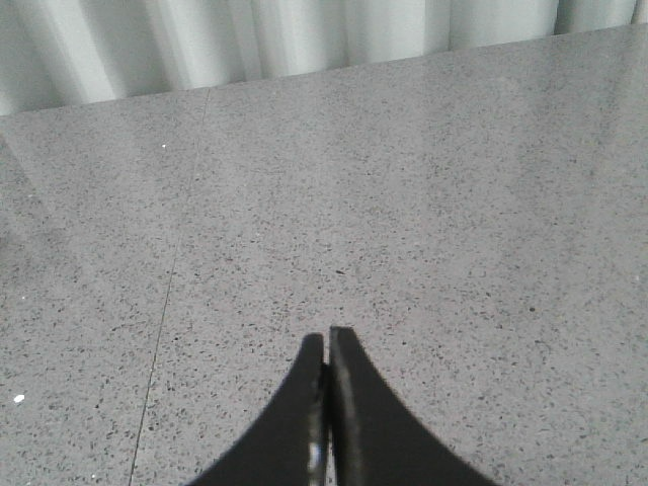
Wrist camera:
**I want to know how far point (x=172, y=290) is from the camera. Tell me briefly.**
Approximately 361 millimeters.

**Point (x=341, y=211) — depth? Answer in a sentence.**
It's about 413 millimeters away.

**From where this photo was taken, how far away is point (x=141, y=85)? Tell me briefly.**
Maybe 636 millimeters.

